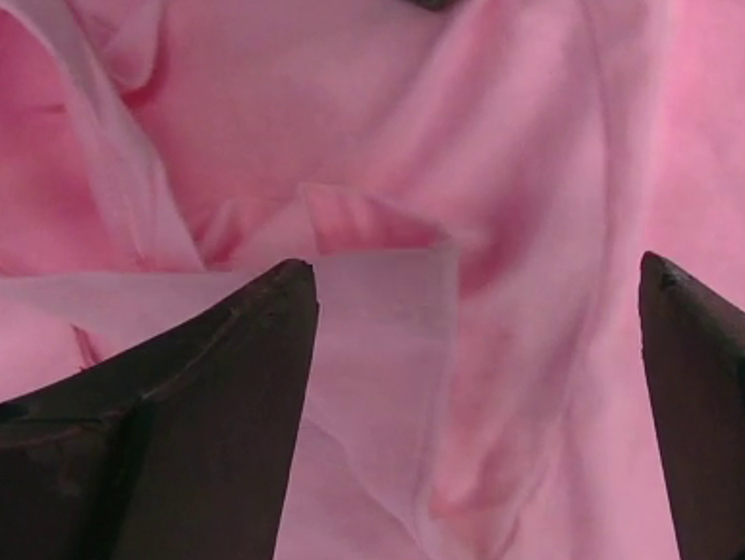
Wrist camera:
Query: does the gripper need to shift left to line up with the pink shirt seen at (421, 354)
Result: yes
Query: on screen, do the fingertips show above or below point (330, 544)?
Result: above
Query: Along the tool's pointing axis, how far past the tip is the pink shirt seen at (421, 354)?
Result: about 1.1 cm
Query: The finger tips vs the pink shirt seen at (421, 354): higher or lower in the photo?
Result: higher
